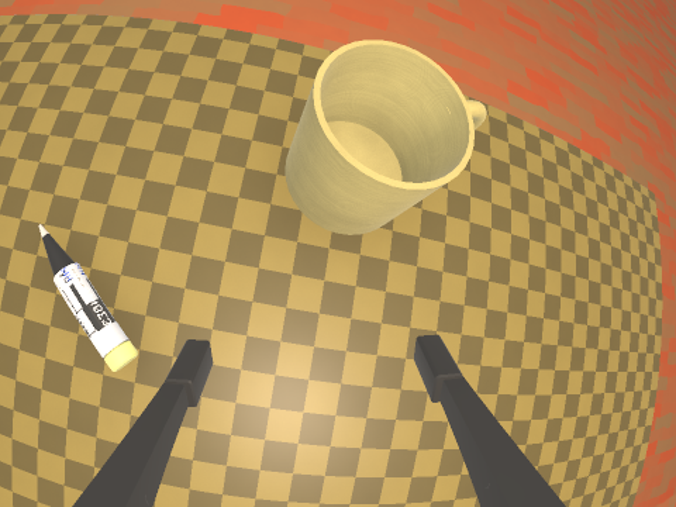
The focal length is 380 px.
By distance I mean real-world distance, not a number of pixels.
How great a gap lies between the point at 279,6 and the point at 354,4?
0.24m

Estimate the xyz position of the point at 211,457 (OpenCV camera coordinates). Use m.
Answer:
(-0.070, 0.116, 0.189)

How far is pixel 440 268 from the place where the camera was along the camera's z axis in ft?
0.81

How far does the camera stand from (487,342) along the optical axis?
24.9 centimetres

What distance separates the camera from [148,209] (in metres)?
0.20

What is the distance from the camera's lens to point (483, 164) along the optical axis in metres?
0.28

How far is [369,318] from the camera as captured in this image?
0.750 ft

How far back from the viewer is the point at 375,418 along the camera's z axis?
218 millimetres

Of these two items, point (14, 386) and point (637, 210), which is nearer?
point (14, 386)

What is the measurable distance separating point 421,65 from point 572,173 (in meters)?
0.22

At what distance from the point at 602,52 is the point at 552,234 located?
6.286 ft

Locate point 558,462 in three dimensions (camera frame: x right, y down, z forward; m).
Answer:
(0.187, 0.172, 0.251)

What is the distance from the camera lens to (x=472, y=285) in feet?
0.83

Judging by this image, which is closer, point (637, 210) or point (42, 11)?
point (637, 210)

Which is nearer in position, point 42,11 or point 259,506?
point 259,506

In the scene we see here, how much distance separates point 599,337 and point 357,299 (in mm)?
234

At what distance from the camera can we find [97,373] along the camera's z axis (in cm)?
17.9
